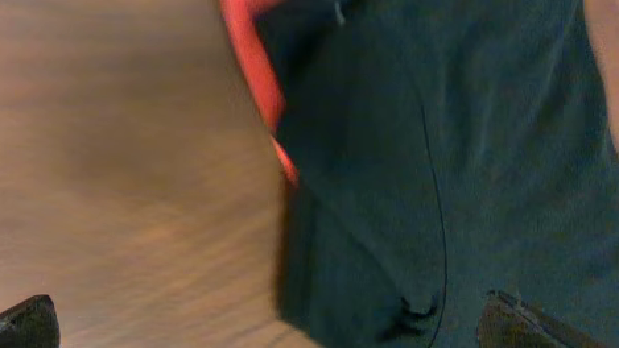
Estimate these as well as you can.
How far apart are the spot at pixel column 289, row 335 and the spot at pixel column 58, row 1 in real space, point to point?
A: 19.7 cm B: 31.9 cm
A
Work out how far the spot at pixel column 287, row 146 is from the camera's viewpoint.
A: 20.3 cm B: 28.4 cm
A
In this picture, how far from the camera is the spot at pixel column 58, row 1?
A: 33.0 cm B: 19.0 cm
B
